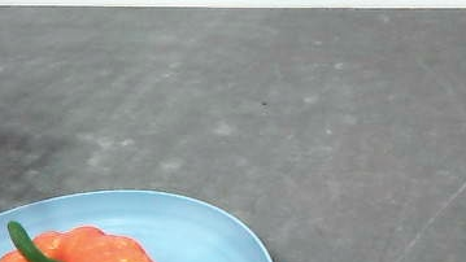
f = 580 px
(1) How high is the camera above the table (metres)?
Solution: 0.213 m
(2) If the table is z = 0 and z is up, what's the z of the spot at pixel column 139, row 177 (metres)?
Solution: 0.000 m
